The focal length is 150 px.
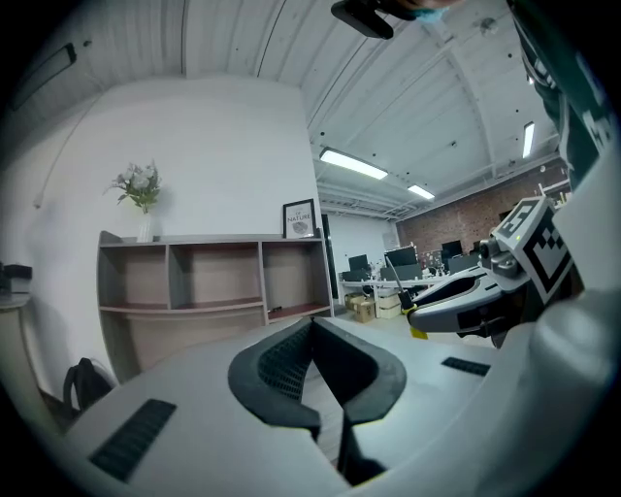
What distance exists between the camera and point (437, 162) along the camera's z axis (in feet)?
7.410

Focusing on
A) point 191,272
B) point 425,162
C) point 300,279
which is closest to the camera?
point 191,272

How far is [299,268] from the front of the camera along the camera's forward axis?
69.2cm

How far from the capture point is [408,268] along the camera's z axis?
85.95 inches

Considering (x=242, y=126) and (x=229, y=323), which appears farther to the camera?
(x=242, y=126)

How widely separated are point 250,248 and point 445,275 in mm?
2549

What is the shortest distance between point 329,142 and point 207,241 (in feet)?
7.433

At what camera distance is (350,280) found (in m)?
3.513

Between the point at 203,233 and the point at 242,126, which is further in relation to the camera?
the point at 242,126

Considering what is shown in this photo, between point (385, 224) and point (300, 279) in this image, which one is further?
point (385, 224)

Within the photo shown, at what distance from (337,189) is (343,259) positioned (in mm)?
1901

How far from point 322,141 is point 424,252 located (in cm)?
238.8

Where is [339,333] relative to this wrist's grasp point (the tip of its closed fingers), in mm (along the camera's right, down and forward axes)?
(9, -4, -32)

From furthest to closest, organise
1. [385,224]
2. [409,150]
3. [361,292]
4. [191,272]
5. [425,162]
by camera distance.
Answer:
[385,224] > [361,292] > [425,162] > [409,150] > [191,272]

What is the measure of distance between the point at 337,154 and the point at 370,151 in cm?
100.6

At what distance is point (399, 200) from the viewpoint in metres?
3.897

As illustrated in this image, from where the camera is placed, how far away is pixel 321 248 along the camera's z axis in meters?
0.625

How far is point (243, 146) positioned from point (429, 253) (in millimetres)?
2771

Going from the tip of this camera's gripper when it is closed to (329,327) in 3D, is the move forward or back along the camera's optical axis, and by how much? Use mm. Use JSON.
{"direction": "back", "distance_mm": 21}

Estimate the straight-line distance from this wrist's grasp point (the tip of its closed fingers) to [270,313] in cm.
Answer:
52.1

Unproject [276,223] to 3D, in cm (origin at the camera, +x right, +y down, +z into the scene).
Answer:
(-16.5, -11.9, 68.6)

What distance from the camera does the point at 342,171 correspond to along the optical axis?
2.582 m

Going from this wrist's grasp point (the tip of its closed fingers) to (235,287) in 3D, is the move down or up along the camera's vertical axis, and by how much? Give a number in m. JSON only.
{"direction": "down", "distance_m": 0.110}

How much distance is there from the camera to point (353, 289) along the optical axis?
12.733 feet

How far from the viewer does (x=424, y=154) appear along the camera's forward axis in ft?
6.900

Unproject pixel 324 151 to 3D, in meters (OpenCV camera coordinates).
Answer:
(0.170, -1.164, 1.574)

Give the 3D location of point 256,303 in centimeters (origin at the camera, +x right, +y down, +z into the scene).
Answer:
(-18.4, 18.8, 46.7)
